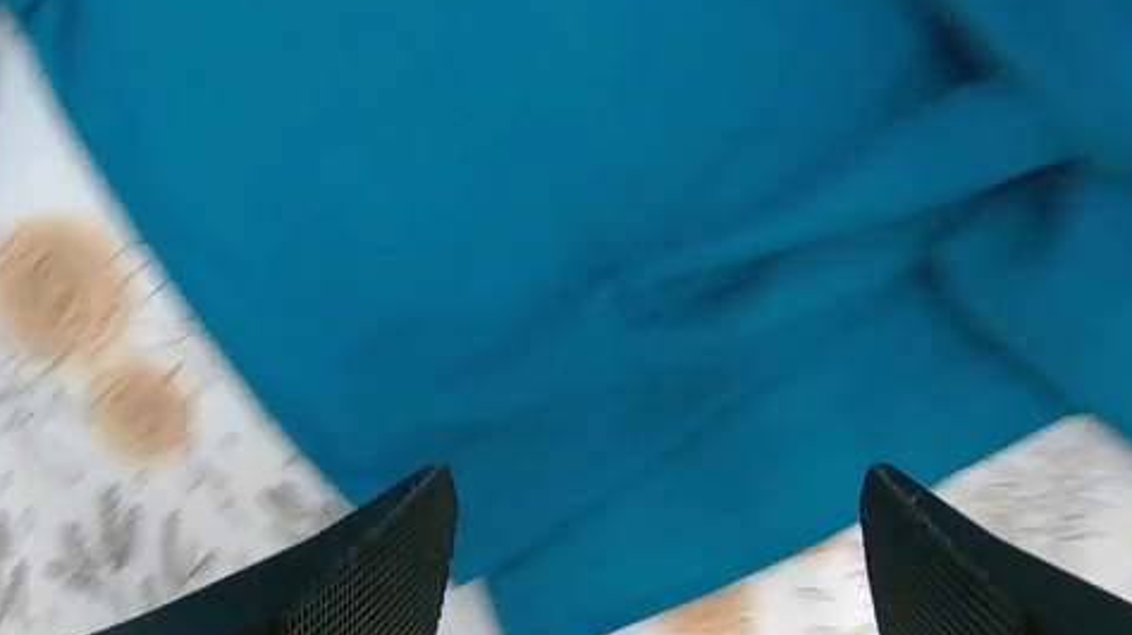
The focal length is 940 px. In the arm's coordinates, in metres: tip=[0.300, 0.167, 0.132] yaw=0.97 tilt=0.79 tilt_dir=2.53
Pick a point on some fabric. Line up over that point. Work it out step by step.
Fabric: at (564, 130)
Spot straight below the gripper: (659, 400)
Error right in the picture ≈ -0.026 m
Error up in the picture ≈ 0.075 m
Picture right, in the arm's axes = (cos(yaw), sin(yaw)) = (cos(0.97), sin(0.97)) = (0.565, 0.825)
Picture up, in the arm's axes = (-sin(yaw), cos(yaw)) = (-0.825, 0.565)
Move = error right × picture right + error up × picture up = -0.026 × (0.565, 0.825) + 0.075 × (-0.825, 0.565) = (-0.077, 0.021) m
Target = tip + move = (0.300, 0.167) + (-0.077, 0.021) = (0.223, 0.188) m
Distance to move = √((-0.077)² + 0.021²) = 0.080 m
Lined up already (within 0.02 m)? 0.080 ≥ 0.02, so no
